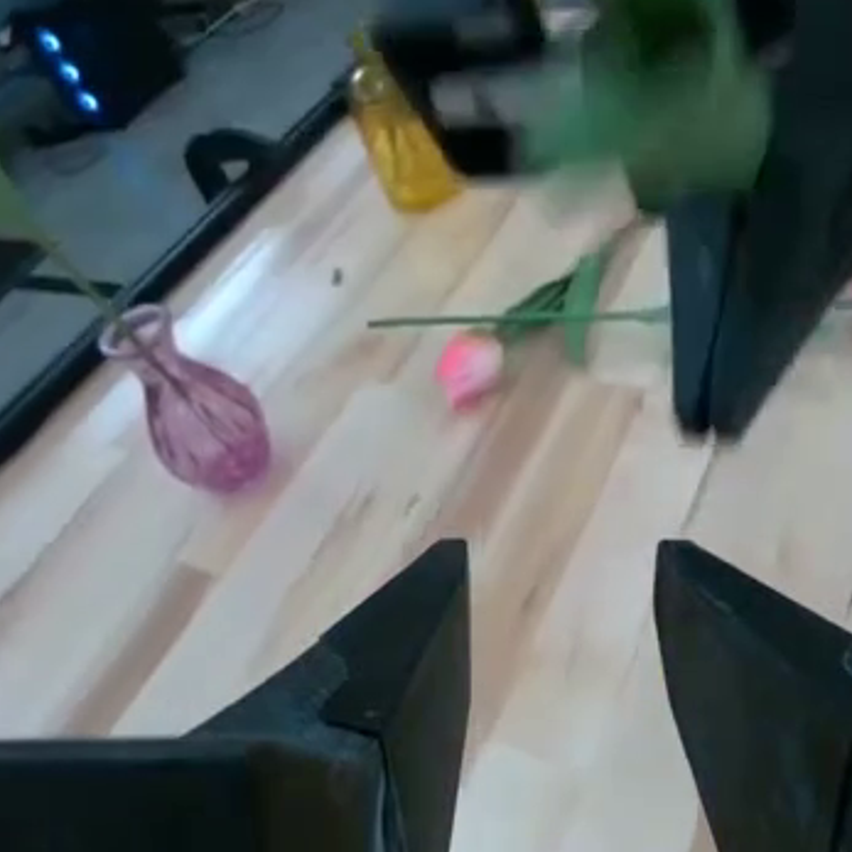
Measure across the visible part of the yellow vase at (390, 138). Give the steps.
Physical span ≈ 10.4 cm
Endpoints: (352, 80), (435, 205)
Span in the image = sqrt((435 - 352)^2 + (205 - 80)^2) = 150 px
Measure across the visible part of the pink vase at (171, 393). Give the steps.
Physical span ≈ 11.2 cm
Endpoints: (106, 328), (257, 479)
Span in the image = sqrt((257 - 106)^2 + (479 - 328)^2) = 214 px
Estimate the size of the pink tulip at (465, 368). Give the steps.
Physical span ≈ 3.9 cm
Endpoints: (441, 382), (501, 348)
Span in the image = sqrt((501 - 441)^2 + (382 - 348)^2) = 69 px
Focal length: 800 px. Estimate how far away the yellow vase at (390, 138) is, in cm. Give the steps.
Distance = focal length * physical span / span in the image = 800 * 10.4 / 150 = 55.5 cm
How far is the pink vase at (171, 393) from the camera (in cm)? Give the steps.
Distance = focal length * physical span / span in the image = 800 * 11.2 / 214 = 41.9 cm
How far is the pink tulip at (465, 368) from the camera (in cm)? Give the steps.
Distance = focal length * physical span / span in the image = 800 * 3.9 / 69 = 45.2 cm
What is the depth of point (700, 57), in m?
0.143
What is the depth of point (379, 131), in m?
0.575
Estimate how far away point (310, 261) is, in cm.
60.7
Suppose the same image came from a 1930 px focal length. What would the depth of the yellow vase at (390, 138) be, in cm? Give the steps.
Distance = focal length * physical span / span in the image = 1930 * 10.4 / 150 = 133.8 cm
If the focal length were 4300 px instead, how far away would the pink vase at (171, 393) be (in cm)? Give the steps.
Distance = focal length * physical span / span in the image = 4300 * 11.2 / 214 = 225.0 cm
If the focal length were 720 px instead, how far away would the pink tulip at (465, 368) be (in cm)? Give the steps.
Distance = focal length * physical span / span in the image = 720 * 3.9 / 69 = 40.7 cm
